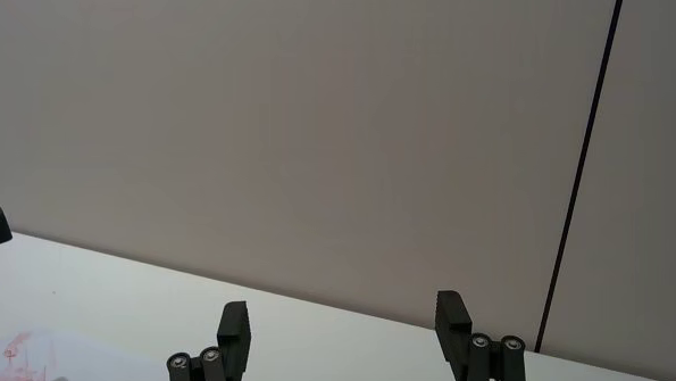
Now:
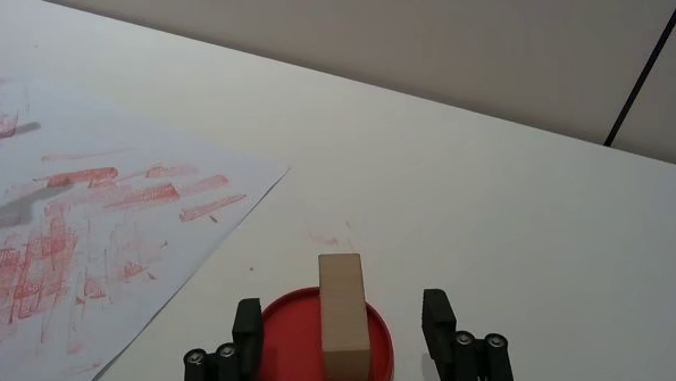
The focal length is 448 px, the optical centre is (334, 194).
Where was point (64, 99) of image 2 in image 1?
[85, 349]
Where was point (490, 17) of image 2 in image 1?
[431, 260]
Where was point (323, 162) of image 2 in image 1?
out of view
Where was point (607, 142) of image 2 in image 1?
[536, 349]
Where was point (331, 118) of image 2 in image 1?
[316, 350]
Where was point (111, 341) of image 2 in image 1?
out of view
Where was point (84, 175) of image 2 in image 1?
out of view
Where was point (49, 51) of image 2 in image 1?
[66, 298]
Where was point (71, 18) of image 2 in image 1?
[81, 260]
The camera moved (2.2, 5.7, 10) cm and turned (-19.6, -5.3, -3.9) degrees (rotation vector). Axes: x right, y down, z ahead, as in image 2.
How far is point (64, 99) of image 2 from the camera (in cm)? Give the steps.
Match in image 1: (85, 349)
Lens distortion: small
Without the rotation = (85, 349) rotated by (19.6, 5.3, 3.9) degrees = (143, 173)
Disparity in x = 143 - 64 = 79 px
Pixels from centre = 143 - 334 = -191 px
Depth = (focal length × move right - pixels from centre × move ahead) / disparity = (448 × 2.2 - (-191) × 10) / 79 = (985.6 - (-1910)) / 79 = 2895.6 / 79 = 36.7 cm
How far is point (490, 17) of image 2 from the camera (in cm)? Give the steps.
Match in image 1: (431, 260)
Lens distortion: small
Without the rotation = (431, 260) rotated by (19.6, 5.3, 3.9) degrees = (477, 113)
Disparity in y = 113 - 17 = 96 px
Pixels from centre = 113 - 194 = -81 px
Depth = (focal length × move down - pixels from centre × move ahead) / disparity = (448 × 5.7 - (-81) × 10) / 96 = (2553.6 - (-810)) / 96 = 3363.6 / 96 = 35.0 cm
